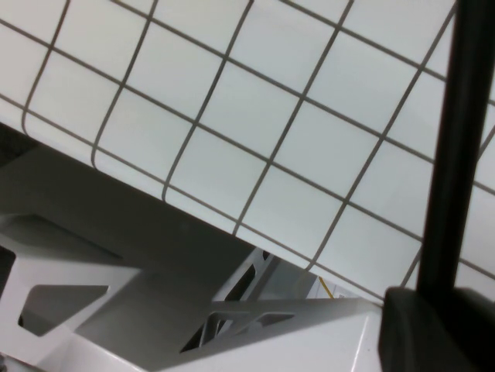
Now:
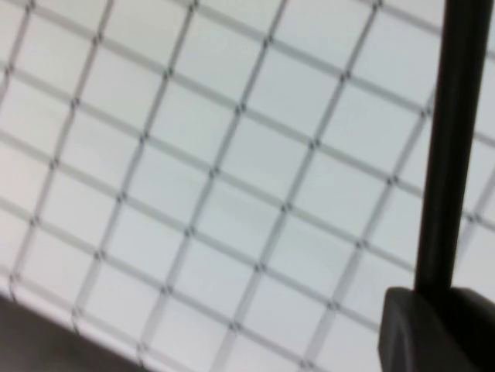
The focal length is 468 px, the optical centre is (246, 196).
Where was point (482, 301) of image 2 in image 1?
on the gripper
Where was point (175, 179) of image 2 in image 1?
out of view
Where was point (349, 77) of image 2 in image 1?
out of view
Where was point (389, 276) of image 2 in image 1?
[385, 62]
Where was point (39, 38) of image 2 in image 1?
out of view
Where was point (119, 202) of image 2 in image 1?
out of view
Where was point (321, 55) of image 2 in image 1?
out of view
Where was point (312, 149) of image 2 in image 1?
out of view
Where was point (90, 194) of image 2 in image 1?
out of view
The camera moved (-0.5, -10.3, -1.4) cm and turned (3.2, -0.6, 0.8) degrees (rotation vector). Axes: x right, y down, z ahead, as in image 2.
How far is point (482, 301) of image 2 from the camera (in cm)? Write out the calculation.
Same point in image 1: it moves with the camera, so can't triangulate
Depth by eye ≈ 10.7 cm
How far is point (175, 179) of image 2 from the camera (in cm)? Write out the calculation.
Same point in image 1: out of view, so can't triangulate
Depth by eye ≈ 26.7 cm
